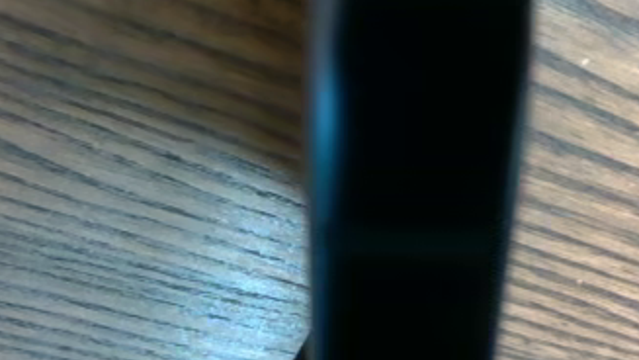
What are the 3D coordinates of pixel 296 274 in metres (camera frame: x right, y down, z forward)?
(-0.004, 0.017, 0.116)

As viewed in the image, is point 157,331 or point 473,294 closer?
point 473,294

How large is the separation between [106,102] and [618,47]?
81 mm

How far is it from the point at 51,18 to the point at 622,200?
0.10 meters

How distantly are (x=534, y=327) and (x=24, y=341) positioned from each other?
9.5 centimetres

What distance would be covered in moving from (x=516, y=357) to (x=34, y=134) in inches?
3.81

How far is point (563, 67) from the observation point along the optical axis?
9.8 centimetres

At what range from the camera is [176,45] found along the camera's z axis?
96 millimetres

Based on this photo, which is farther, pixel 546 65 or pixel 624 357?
pixel 624 357

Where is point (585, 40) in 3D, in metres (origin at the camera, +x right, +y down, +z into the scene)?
(0.042, -0.022, 0.096)

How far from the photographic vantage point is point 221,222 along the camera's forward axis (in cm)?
11.0

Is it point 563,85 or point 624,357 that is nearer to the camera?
point 563,85

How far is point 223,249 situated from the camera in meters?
0.11

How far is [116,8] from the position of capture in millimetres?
93

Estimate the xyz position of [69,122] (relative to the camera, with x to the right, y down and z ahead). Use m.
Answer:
(-0.039, -0.009, 0.101)

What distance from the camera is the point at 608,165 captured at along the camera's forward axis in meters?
0.11

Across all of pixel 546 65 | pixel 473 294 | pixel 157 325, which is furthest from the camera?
pixel 157 325

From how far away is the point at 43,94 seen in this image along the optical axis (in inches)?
3.91

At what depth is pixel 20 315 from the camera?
0.12 m

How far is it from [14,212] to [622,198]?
0.341ft

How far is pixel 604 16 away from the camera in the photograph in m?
0.09

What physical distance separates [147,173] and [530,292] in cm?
7.2

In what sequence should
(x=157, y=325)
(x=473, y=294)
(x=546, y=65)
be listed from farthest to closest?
(x=157, y=325)
(x=546, y=65)
(x=473, y=294)
